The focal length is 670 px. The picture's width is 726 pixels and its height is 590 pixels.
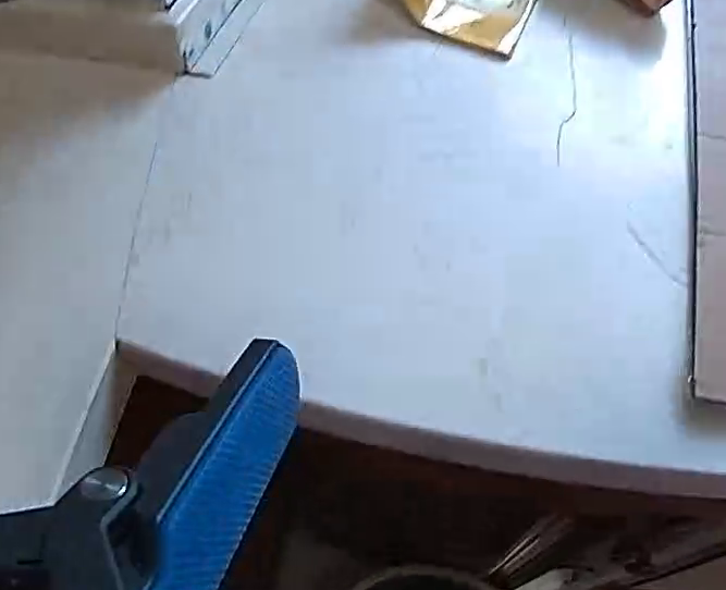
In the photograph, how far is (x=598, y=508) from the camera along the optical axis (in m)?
0.353

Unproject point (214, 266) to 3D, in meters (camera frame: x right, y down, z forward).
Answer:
(-0.076, -0.013, 0.341)

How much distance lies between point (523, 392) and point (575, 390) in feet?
0.082

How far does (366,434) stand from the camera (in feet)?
1.025

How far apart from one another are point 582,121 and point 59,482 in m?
0.356

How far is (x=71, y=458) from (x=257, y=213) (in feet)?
0.531

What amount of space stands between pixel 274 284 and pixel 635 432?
0.186 m

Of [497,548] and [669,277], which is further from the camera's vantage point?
[497,548]

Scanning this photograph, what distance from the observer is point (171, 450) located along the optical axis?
96 mm

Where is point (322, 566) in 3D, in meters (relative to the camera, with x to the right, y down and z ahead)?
(-0.075, 0.398, 0.931)

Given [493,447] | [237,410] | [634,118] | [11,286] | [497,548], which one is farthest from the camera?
[497,548]

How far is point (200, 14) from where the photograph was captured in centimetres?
40.5

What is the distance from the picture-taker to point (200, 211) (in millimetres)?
358

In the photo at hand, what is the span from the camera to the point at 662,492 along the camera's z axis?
0.296 meters

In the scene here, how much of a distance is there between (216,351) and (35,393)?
0.099 m

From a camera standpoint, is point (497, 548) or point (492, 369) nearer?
point (492, 369)

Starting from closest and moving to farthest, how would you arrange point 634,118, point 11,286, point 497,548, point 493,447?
point 493,447 < point 11,286 < point 634,118 < point 497,548

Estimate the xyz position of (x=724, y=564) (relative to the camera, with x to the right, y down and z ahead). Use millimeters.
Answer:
(343, 292, 574)

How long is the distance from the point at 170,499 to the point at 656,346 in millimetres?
280

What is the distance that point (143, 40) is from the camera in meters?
0.397

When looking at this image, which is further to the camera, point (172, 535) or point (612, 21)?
point (612, 21)

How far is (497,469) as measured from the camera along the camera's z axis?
1.010ft

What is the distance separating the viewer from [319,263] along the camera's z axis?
34.1cm
